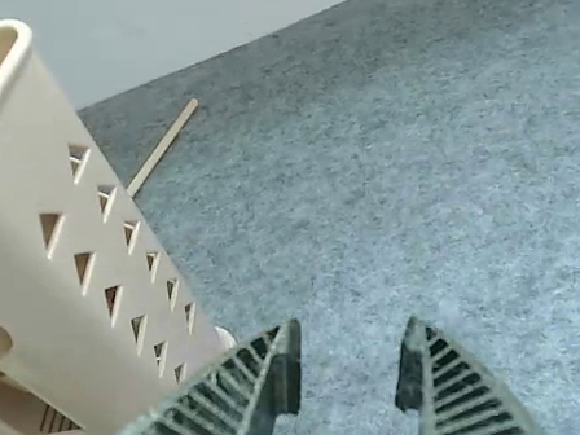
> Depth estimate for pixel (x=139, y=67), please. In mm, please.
455 mm.
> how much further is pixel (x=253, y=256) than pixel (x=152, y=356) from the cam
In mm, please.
111 mm.
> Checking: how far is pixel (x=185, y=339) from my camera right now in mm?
221 mm.
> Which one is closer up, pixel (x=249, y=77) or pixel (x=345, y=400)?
Pixel (x=345, y=400).
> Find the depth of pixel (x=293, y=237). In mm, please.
306 mm.
